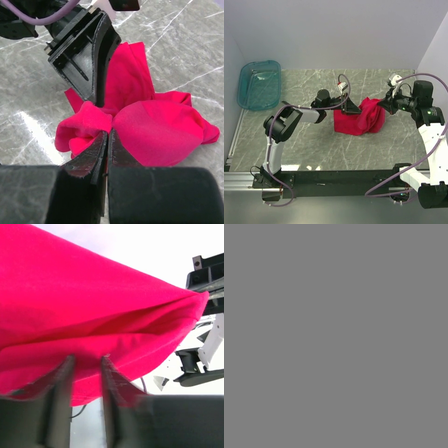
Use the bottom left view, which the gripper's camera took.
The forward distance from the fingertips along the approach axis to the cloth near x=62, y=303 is 1.4 inches.
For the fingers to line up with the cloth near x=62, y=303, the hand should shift 0.8 inches left.
